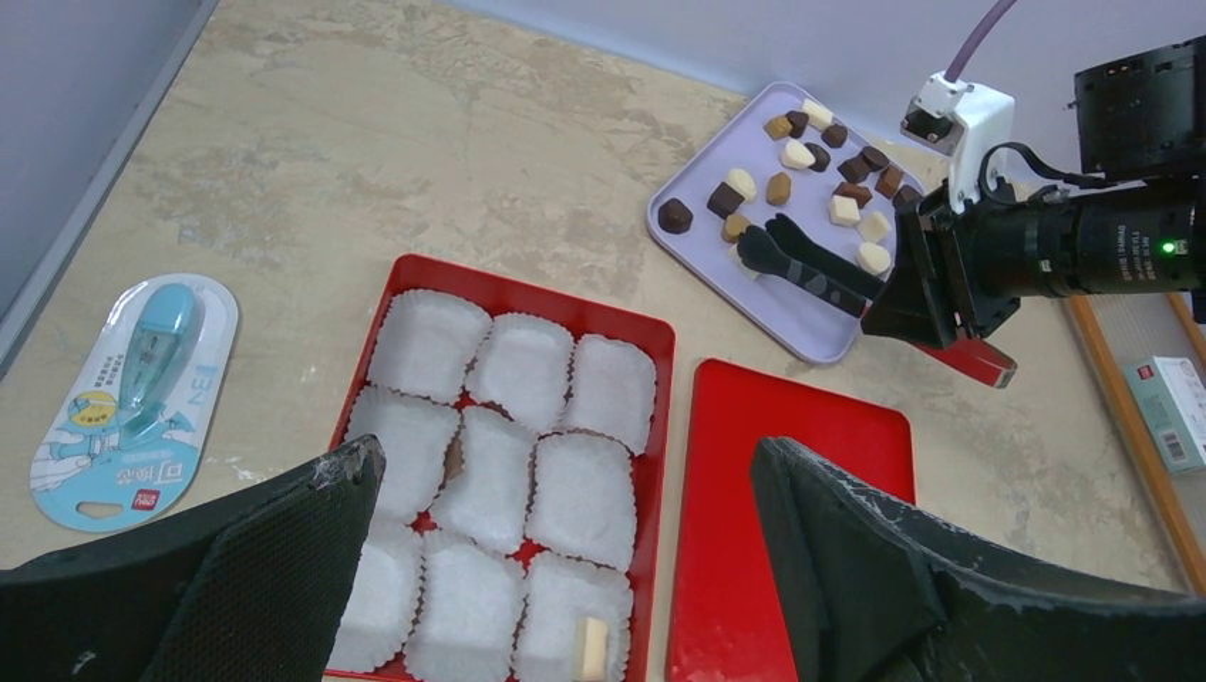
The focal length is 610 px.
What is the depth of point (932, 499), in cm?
51.5
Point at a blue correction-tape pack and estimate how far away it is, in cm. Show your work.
Location: (118, 451)
Opposite edges: (81, 529), (211, 280)
Apparent size = √((211 - 81)² + (529 - 280)²) = 281 px
True size ≈ 16.5 cm
Depth = focal length × true size / apparent size = 610 × 16.5 / 281 = 35.8 cm
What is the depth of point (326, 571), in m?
0.117
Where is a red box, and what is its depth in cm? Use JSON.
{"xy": [495, 291], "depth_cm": 43.5}
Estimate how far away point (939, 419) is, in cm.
55.4
